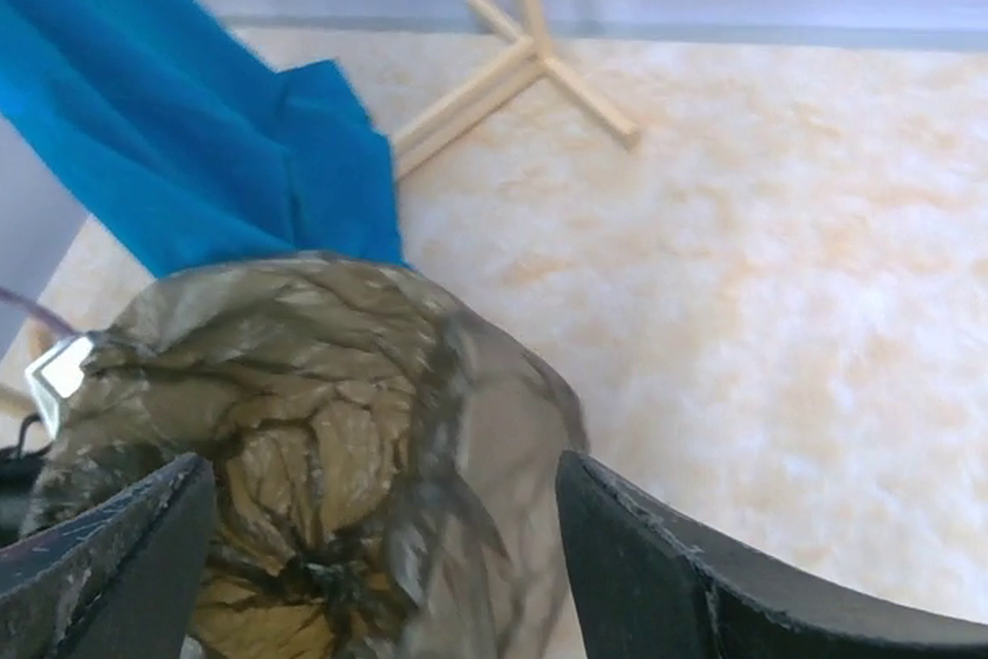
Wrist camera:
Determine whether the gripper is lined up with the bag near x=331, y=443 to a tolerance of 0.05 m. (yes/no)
no
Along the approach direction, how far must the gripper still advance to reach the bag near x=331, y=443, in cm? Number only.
8
